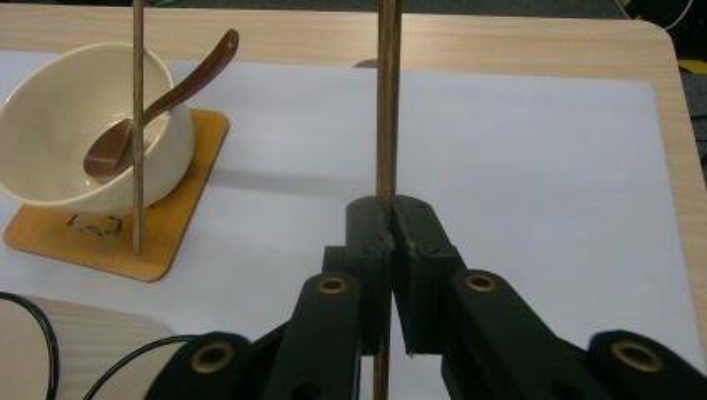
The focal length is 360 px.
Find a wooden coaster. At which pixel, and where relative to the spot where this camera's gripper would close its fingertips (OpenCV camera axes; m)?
[109,242], offset (-0.185, 0.024, 0.148)

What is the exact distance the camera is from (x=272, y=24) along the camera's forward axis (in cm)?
36.5

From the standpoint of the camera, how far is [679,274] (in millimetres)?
216

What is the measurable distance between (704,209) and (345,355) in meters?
0.31

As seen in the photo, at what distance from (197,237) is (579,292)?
0.829ft

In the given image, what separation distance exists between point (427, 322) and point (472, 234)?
0.17m

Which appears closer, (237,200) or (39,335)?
(39,335)

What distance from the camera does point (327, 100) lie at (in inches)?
11.52

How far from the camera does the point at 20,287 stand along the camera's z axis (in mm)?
258

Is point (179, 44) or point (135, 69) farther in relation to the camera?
point (179, 44)

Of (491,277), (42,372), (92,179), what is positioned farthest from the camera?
(92,179)

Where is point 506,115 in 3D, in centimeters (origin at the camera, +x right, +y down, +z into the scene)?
(11.4, -6.3, 27.0)

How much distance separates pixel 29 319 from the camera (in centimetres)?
15.0

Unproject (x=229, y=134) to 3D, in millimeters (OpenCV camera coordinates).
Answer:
(-99, -53, 291)

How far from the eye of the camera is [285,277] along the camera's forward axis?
241mm

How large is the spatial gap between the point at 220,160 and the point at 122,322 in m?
0.13

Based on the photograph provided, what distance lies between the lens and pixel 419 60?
1.070 ft

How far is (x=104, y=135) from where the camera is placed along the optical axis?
27.0 cm
